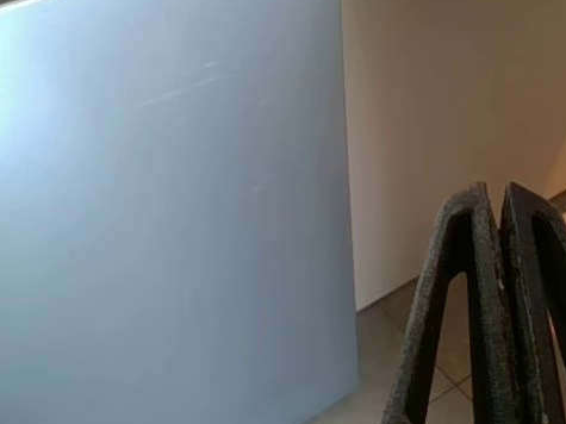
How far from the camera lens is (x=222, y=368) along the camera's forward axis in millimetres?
969

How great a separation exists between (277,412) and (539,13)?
66.1cm

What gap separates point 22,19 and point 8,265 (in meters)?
0.224

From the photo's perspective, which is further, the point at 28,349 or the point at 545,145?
the point at 545,145

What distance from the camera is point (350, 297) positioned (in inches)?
40.46

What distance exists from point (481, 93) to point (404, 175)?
0.516 ft

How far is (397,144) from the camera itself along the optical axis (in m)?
1.014

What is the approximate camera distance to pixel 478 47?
0.986 metres

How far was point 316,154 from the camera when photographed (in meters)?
0.846

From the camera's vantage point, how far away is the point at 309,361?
1.060 meters

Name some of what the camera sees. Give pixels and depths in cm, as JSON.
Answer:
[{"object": "fridge", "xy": [0, 195], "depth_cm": 68.6}]

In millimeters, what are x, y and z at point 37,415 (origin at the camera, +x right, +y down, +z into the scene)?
(-246, 210, 849)

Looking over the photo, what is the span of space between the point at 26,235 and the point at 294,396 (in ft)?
1.626

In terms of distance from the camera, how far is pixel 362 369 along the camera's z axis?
120.9cm

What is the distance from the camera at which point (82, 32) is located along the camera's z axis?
0.643m

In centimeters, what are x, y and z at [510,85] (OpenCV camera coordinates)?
(32.7, -18.3, 107.0)

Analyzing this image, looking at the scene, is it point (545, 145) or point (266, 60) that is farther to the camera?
point (545, 145)
